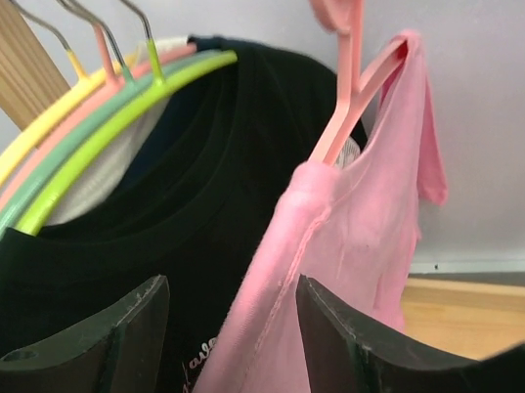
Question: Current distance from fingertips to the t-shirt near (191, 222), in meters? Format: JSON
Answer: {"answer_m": 0.085}

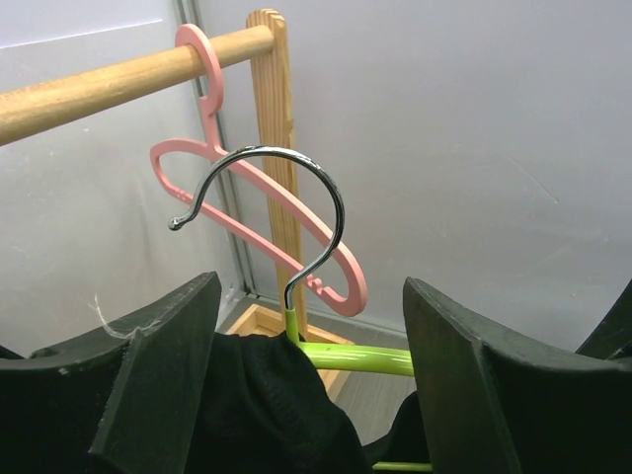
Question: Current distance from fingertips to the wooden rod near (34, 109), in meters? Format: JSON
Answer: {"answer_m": 0.220}

